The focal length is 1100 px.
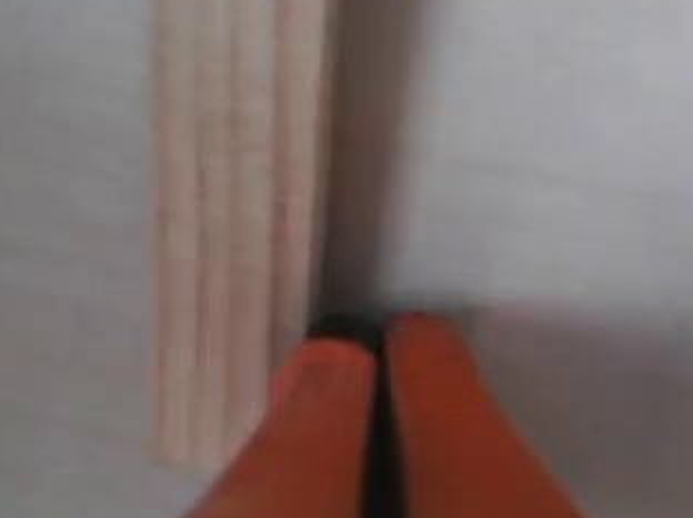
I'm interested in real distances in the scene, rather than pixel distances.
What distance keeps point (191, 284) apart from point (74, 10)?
0.106ft

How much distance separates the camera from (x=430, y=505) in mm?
83

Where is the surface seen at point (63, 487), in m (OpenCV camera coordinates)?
(-0.036, 0.028, 0.147)

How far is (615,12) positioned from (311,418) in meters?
0.05

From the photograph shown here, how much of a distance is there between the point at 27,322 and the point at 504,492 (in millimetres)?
73

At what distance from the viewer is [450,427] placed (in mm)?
94

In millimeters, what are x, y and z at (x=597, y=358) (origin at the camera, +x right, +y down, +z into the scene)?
(28, 11, 125)

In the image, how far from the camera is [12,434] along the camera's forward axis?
0.14 m

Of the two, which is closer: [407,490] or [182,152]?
[407,490]

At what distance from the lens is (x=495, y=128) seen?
0.377 ft

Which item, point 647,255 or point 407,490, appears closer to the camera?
point 407,490

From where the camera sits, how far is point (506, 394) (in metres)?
0.13

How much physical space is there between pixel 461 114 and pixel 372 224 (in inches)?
0.65

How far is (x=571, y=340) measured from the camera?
125 mm

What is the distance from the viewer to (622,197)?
0.12 meters

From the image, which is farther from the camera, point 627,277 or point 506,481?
point 627,277

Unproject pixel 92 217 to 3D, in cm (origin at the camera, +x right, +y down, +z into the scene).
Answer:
(-2.9, -0.5, 12.9)

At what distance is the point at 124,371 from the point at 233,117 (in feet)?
0.14

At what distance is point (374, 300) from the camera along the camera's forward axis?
0.13 metres

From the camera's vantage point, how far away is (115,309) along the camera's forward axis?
0.440ft

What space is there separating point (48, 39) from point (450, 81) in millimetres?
44
